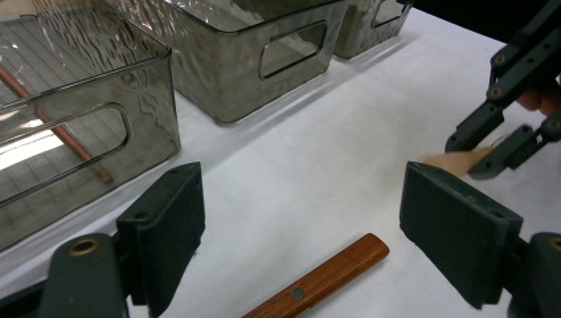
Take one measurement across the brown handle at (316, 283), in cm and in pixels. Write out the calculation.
Physical span ≈ 1.4 cm
Edges: (309, 273), (325, 297)
Span in the image = √((325 - 309)² + (297 - 273)²) = 29 px
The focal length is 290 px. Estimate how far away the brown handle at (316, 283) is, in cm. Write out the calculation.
Distance = focal length · physical span / span in the image = 290 · 1.4 / 29 = 14.0 cm
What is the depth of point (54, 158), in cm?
18.0
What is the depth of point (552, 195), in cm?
23.1
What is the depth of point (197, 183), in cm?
8.7
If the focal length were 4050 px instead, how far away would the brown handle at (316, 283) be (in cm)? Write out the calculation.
Distance = focal length · physical span / span in the image = 4050 · 1.4 / 29 = 195.5 cm
